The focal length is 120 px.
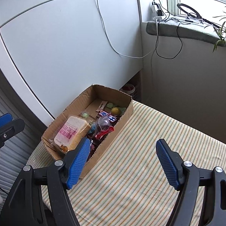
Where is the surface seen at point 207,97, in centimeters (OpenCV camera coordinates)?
(54.0, -8.7, 51.0)

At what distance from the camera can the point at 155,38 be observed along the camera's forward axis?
0.501 m

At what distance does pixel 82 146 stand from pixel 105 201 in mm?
208

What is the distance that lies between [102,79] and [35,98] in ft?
0.967

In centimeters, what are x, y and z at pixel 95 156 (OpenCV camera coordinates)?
(-4.2, 10.1, 25.9)

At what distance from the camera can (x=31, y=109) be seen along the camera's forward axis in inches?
11.03

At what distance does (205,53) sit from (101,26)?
0.479 meters

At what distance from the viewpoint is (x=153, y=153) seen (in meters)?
0.267

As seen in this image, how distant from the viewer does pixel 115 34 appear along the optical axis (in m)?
0.411

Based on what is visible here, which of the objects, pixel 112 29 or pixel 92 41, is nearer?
pixel 92 41

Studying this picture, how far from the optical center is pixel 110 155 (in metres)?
0.285

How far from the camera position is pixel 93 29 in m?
0.326

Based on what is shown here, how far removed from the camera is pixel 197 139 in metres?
0.258

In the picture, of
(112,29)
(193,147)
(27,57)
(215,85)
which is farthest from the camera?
(215,85)

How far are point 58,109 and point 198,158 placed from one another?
0.449 meters

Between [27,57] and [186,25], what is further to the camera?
[186,25]

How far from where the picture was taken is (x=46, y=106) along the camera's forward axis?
33.0cm
